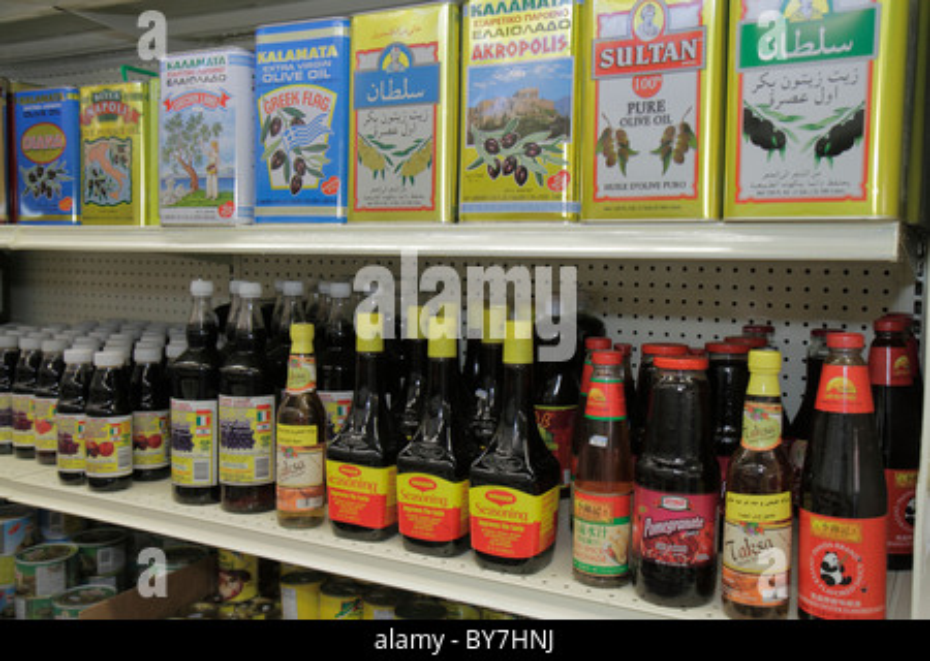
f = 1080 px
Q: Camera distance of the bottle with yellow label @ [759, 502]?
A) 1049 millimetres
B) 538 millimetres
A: A) 1049 millimetres
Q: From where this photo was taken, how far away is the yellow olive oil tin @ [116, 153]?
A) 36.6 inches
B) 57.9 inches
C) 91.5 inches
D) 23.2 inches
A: B) 57.9 inches
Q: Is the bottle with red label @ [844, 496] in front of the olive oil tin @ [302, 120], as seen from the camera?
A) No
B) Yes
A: B) Yes
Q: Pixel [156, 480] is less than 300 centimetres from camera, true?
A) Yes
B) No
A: A) Yes
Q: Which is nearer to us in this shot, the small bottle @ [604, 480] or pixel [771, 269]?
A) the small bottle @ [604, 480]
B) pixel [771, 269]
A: A) the small bottle @ [604, 480]
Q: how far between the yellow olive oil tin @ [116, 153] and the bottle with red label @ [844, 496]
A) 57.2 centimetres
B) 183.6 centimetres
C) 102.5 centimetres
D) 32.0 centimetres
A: C) 102.5 centimetres
